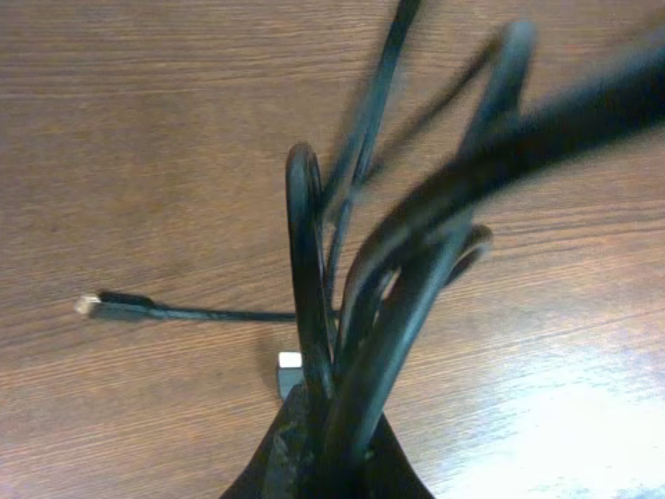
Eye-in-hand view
Between the surface at <305, 458> and the surface at <597, 65>, the nearer to the camera turns out to be the surface at <305, 458>.
The surface at <600, 419> lies at roughly 14.5 inches from the camera.
The surface at <500, 282> sits 14.5 inches from the camera.
The z-distance from the camera to the surface at <480, 268> is 14.4 inches.
Taking depth into account, the surface at <477, 51> and the surface at <600, 419> are 13.1 inches apart.
From where the picture was taken, the surface at <477, 51> is about 15.6 inches away.
The depth of the surface at <408, 46> is 15.1 inches.
